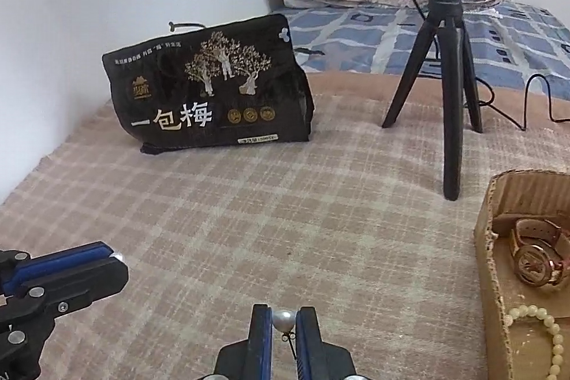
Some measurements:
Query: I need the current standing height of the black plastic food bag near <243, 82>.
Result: 13 cm.
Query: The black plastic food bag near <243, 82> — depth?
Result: 36 cm.
